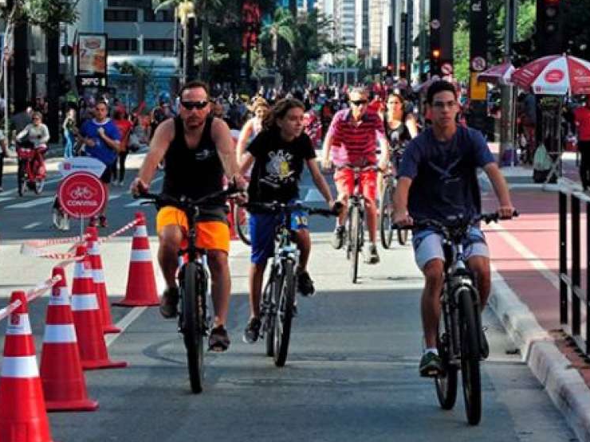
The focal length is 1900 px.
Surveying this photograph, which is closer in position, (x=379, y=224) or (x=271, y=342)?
(x=271, y=342)

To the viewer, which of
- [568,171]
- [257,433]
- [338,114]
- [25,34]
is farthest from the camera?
[25,34]

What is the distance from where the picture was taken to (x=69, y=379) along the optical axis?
33.6ft

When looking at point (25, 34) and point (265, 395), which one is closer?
point (265, 395)

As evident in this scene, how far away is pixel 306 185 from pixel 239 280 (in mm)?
19288

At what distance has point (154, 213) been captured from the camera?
29.8 meters

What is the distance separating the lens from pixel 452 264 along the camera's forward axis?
1020 centimetres

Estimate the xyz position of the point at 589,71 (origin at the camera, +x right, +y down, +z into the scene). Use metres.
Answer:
(5.08, -2.58, 32.68)

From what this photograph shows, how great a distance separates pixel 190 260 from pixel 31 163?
24.8 meters

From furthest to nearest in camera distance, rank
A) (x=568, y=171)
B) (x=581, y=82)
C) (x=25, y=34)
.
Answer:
(x=25, y=34) > (x=568, y=171) > (x=581, y=82)

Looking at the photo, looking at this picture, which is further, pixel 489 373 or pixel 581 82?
pixel 581 82

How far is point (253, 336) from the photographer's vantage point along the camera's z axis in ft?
40.5

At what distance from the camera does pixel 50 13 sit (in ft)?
217

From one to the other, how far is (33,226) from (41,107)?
4483 cm

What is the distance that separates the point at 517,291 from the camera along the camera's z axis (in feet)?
52.6

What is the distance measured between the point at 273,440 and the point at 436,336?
1.40 metres

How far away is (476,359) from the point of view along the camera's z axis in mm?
9658

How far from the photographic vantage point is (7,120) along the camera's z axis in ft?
186

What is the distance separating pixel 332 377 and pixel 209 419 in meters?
1.84

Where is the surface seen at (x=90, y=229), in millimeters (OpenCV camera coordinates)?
(-1545, 66, 14329)

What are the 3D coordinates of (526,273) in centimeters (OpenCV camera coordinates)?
(218, 49, 1783)

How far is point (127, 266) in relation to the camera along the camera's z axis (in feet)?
65.7

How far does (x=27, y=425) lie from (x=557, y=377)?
3.45 m
